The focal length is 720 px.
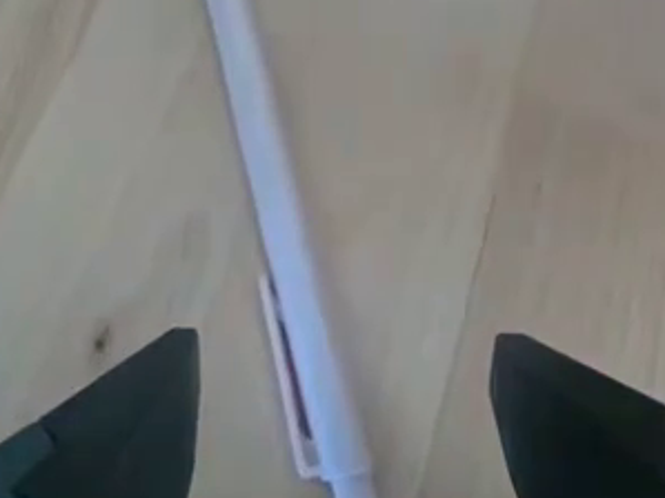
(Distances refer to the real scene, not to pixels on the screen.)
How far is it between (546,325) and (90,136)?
99 millimetres

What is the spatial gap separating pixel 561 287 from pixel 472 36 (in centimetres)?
6.1

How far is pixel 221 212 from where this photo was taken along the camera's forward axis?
142 millimetres

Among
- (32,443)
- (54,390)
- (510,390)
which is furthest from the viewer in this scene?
(54,390)

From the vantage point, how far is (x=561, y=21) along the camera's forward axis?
6.88 inches

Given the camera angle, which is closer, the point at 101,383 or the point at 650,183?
the point at 101,383

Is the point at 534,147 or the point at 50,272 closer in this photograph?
the point at 50,272

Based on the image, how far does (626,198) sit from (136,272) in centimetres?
10.5

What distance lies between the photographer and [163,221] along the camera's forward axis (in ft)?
0.457

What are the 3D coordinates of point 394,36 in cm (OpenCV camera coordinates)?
(1.4, -4.8, 16.4)

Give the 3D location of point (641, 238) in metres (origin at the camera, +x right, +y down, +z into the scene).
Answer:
(0.066, -0.002, 0.158)

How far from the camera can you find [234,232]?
0.141 meters

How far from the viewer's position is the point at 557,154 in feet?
0.530

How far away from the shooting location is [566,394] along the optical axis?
0.084 meters

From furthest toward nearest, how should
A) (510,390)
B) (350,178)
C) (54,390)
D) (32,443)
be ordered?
(350,178), (54,390), (510,390), (32,443)

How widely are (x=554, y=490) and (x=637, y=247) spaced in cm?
8.4

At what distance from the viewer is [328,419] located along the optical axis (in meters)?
0.128

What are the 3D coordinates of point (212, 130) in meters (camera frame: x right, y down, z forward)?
(-0.025, -0.025, 0.148)

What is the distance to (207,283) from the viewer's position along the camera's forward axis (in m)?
0.137

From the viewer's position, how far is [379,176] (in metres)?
0.151

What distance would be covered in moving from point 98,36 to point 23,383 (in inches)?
2.93

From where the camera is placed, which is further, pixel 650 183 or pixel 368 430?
pixel 650 183

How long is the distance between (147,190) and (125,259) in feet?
0.049
